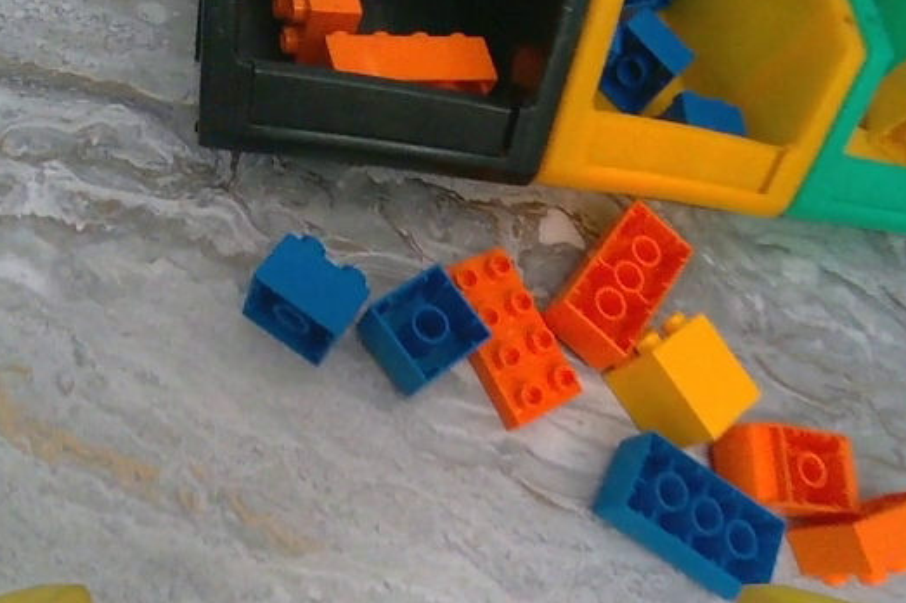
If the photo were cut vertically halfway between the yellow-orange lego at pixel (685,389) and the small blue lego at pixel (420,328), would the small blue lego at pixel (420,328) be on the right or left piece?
left
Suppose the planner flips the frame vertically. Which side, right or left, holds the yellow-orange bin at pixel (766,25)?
right
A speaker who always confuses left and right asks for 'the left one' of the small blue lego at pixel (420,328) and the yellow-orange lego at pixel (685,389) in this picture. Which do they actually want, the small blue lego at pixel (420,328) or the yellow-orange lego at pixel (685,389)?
the yellow-orange lego
